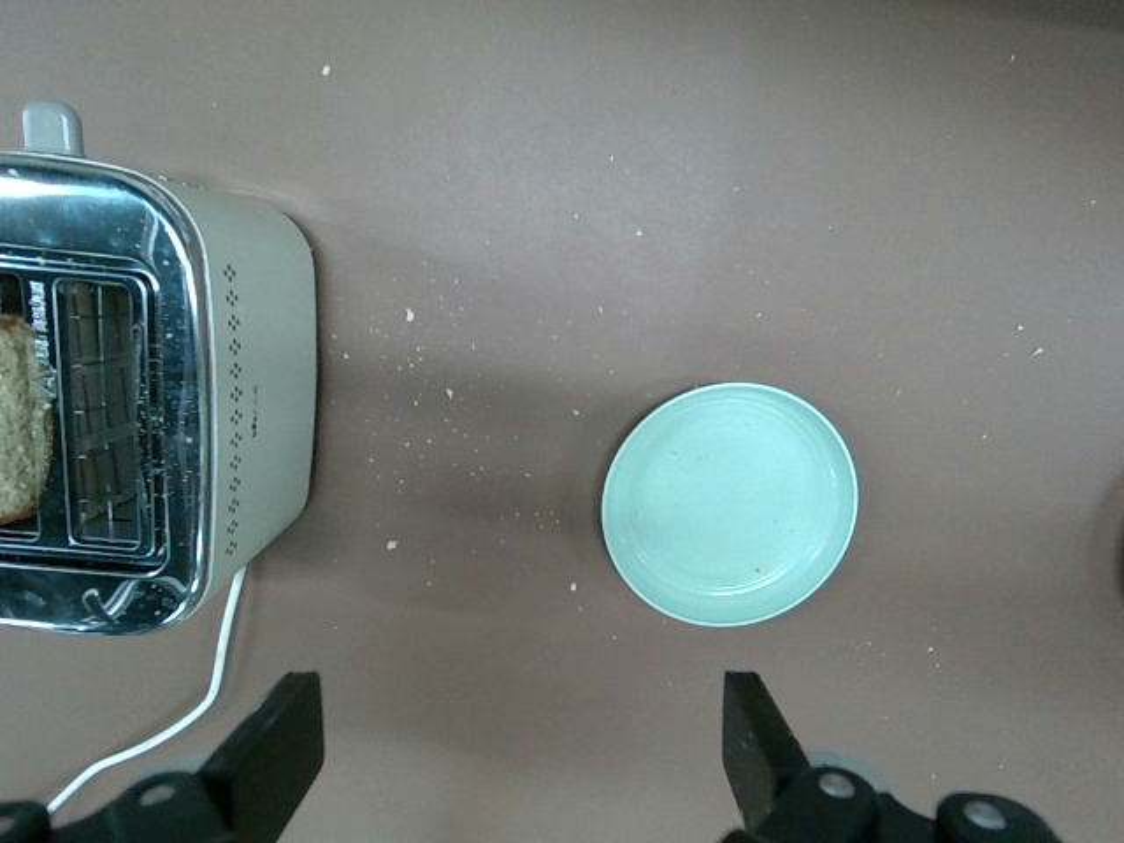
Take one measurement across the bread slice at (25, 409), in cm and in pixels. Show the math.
Physical span ≈ 10.1 cm
Edge pixels: (25, 322), (25, 517)
Span in pixels = 517 - 322 = 195 px
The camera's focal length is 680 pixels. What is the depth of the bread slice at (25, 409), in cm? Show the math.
Depth = focal length * physical span / span in pixels = 680 * 10.1 / 195 = 35.2 cm
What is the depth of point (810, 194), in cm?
49.6
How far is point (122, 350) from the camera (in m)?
0.374
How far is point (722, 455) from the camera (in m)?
0.531
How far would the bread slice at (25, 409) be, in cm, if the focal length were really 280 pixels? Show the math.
Depth = focal length * physical span / span in pixels = 280 * 10.1 / 195 = 14.5 cm
